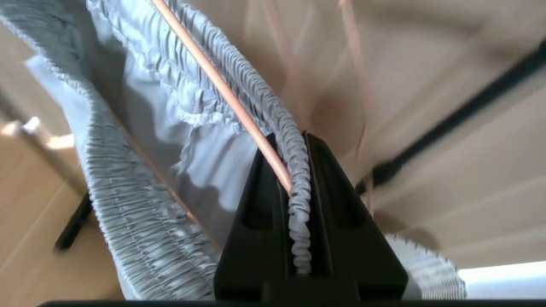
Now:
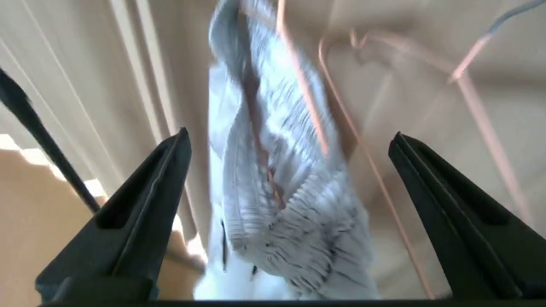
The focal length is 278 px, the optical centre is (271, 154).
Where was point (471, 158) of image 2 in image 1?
[381, 86]
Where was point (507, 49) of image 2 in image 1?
out of view
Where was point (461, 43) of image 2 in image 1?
out of view
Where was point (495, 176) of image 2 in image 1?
[398, 102]
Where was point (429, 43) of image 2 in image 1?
out of view
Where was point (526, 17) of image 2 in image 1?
out of view
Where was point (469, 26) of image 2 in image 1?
out of view
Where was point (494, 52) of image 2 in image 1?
out of view
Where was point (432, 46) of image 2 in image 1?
out of view
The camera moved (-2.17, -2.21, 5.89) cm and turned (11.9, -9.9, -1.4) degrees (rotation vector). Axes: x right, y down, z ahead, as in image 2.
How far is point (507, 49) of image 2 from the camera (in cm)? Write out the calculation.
Same point in image 1: out of view, so can't triangulate
Depth ≈ 33.3 cm
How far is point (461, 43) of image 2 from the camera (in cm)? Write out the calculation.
Same point in image 1: out of view, so can't triangulate
Depth ≈ 34.3 cm
